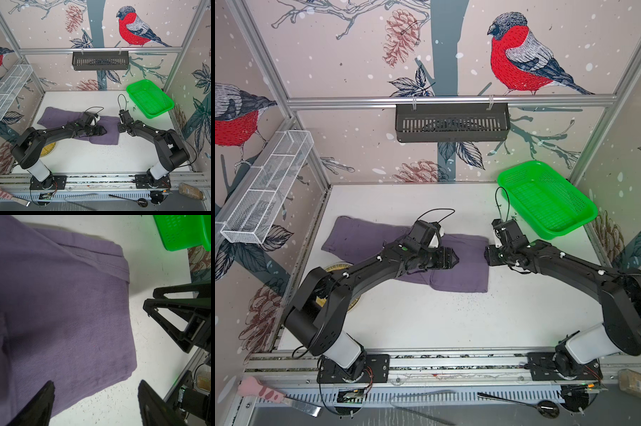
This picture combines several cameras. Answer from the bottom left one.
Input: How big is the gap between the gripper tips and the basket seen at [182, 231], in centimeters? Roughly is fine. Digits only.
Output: 39
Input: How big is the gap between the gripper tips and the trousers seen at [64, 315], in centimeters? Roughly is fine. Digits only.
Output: 9
